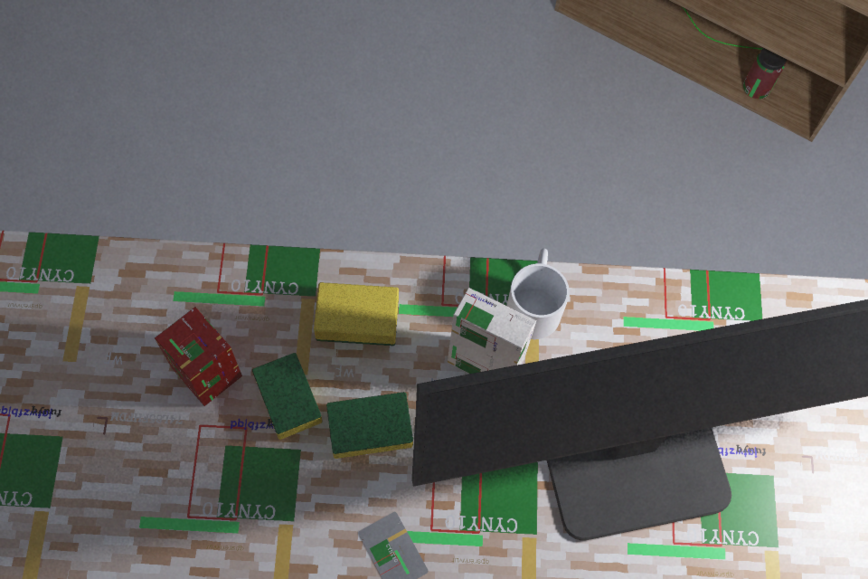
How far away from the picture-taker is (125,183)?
247.1cm

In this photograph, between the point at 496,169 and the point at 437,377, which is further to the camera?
the point at 496,169

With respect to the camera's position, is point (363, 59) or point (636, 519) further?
point (363, 59)

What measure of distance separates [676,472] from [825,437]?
0.207 m

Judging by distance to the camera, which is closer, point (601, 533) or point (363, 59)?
point (601, 533)

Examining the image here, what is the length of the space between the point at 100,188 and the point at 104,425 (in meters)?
1.141

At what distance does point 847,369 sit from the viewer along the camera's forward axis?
1.201m

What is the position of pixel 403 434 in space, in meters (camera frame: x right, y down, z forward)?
(-0.038, 0.183, 1.415)

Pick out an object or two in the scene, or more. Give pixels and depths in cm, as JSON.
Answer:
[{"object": "box", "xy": [199, 355], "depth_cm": 135.7}, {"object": "sponge", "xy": [370, 425], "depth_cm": 141.8}]

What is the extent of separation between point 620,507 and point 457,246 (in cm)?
110.7

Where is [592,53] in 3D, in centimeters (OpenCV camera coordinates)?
(37.3, -55.3, 264.0)

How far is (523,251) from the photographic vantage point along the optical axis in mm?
2437

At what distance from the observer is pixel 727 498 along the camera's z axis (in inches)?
55.80

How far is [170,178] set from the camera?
2.479 meters

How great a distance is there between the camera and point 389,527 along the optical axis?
1.399m

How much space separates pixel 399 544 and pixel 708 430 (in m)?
0.423

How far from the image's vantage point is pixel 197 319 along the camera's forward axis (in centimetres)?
137.5

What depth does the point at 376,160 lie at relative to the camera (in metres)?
2.512
